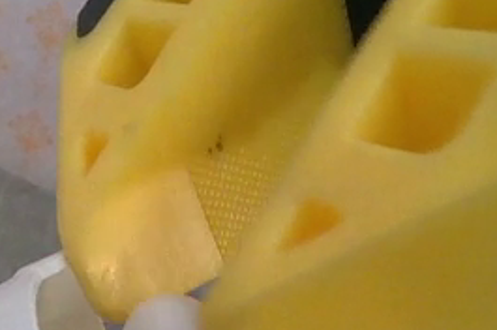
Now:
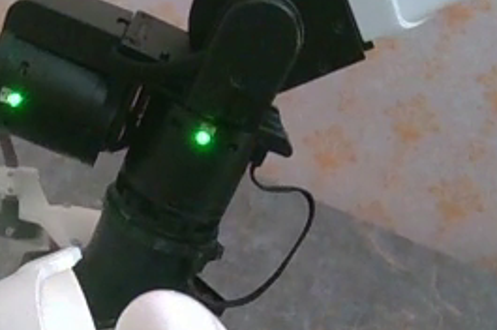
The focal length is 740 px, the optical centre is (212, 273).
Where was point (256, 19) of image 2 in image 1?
moved
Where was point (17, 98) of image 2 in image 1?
moved
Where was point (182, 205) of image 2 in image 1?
moved
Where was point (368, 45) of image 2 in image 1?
moved
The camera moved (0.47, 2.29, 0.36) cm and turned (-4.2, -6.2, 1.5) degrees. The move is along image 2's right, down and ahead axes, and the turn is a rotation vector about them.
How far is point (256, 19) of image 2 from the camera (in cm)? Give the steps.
Match in image 1: it moved, so can't triangulate
Depth by eye ≈ 28.0 cm
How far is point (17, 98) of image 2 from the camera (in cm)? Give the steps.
Match in image 1: it moved, so can't triangulate
Depth by eye ≈ 32.2 cm
